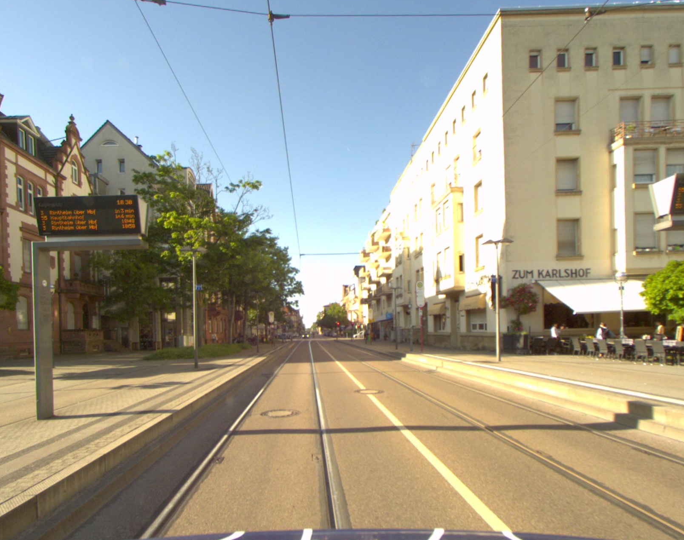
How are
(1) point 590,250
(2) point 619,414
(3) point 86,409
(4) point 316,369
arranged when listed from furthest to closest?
1. (1) point 590,250
2. (4) point 316,369
3. (3) point 86,409
4. (2) point 619,414

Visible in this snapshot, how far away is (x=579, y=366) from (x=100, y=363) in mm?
22269

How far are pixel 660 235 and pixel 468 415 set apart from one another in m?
4.12

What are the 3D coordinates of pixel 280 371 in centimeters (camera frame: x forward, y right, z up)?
(1609, -272, -438)

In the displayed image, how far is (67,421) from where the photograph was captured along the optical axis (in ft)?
19.5

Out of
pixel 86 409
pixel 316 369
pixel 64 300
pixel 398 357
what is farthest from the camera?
pixel 64 300

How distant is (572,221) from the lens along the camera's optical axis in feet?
76.0

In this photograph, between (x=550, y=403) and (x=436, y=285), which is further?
(x=436, y=285)

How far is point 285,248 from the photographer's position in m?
60.4

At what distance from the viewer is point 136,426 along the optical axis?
206 inches

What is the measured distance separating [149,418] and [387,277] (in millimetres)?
53961

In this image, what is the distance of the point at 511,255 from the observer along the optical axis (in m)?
22.3

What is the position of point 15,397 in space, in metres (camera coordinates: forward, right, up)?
(9.24, -8.76, -3.34)

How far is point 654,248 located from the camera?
2218 centimetres

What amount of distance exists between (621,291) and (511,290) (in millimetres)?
4600

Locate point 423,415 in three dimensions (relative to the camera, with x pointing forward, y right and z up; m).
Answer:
(7.30, 1.55, -2.82)

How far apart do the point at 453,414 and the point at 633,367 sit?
34.4 ft

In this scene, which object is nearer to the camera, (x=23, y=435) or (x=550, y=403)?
(x=23, y=435)

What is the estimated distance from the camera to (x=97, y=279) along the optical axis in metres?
32.5

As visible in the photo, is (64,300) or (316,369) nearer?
(316,369)

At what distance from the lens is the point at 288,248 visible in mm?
60138

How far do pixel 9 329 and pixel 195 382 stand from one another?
1968 cm

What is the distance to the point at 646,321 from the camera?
27740 mm
